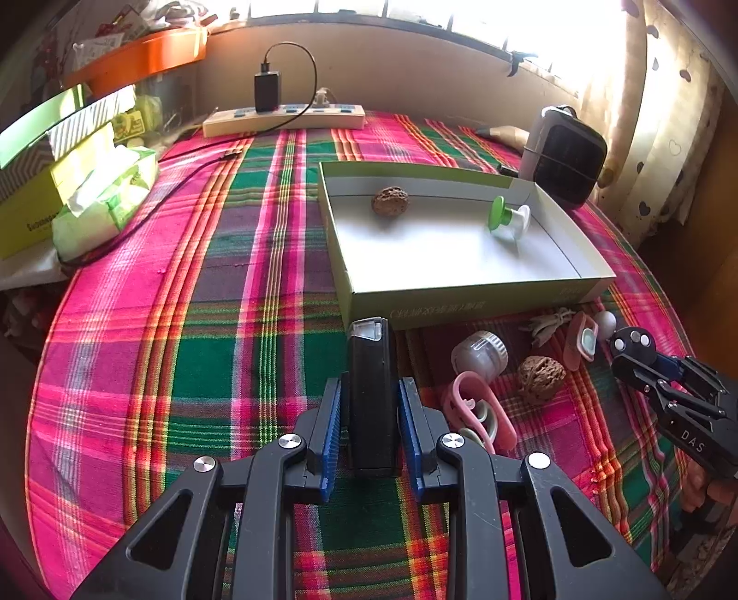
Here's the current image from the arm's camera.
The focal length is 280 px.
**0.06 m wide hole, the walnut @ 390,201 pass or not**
yes

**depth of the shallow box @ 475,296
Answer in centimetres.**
15.4 cm

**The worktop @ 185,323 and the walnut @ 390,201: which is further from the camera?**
the walnut

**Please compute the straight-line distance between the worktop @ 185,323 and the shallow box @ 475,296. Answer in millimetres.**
173 mm

